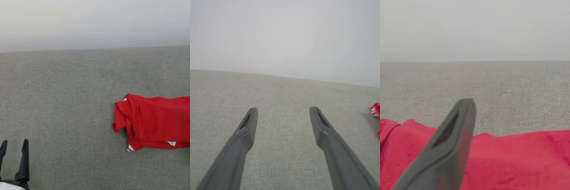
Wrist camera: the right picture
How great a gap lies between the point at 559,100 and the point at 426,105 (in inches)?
6.21

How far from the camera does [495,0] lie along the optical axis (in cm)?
57.3

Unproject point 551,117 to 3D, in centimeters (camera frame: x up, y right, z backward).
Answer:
(-2.4, 8.0, -30.7)

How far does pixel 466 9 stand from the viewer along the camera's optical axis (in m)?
0.605

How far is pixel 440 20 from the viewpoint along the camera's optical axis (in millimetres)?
637

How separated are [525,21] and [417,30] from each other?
0.242 m

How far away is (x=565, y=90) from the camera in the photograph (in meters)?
0.342

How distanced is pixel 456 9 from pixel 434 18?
0.182 ft

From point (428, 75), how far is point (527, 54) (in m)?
0.262

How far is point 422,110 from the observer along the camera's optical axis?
1.189ft

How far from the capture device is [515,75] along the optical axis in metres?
0.396

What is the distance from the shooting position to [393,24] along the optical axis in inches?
26.60

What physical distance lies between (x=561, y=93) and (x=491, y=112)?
0.278 feet

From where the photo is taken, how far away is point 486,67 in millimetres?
431

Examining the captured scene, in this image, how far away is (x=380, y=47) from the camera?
723 mm

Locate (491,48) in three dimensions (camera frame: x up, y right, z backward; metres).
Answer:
(0.102, 0.037, -0.643)

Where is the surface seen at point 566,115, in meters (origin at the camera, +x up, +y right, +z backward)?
(-0.022, 0.096, -0.305)

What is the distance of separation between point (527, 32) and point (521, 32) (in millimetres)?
12
